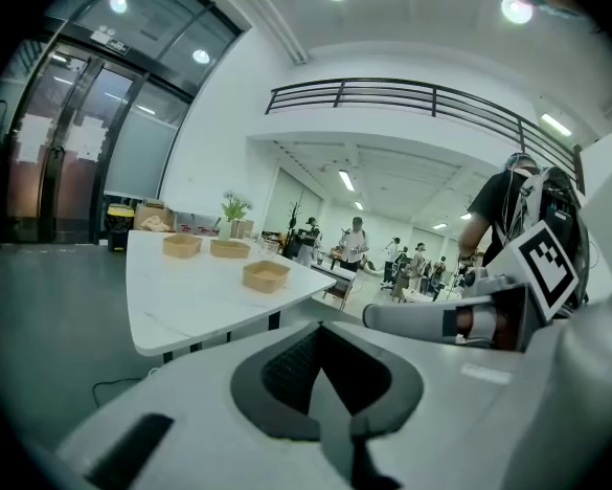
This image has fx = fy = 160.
Compare the point at <358, 145> with the point at <311, 157>: which one is closer to the camera?
The point at <358, 145>

Compare the point at <350, 120> with the point at <225, 140>: which one is closer to the camera?
The point at <350, 120>

Compare the point at <199, 130> with the point at <353, 298>: which one is closer to the camera?
The point at <199, 130>

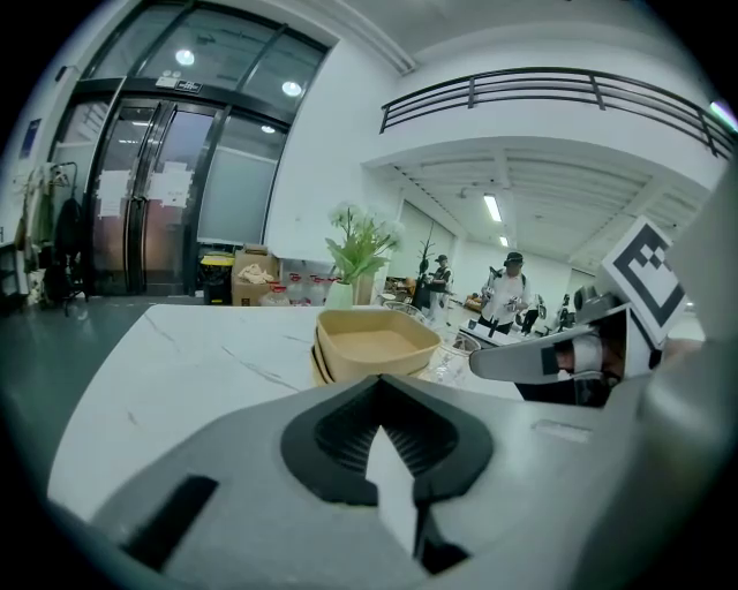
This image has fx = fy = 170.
Compare the point at <427, 267> with the point at <382, 159>: which one is closer to the camera?
The point at <382, 159>

Compare the point at <465, 176> with the point at <397, 315>: which one is closer to the camera?
The point at <397, 315>

Compare the point at <373, 163> with the point at <364, 254>: which one is closer to the camera?
The point at <364, 254>

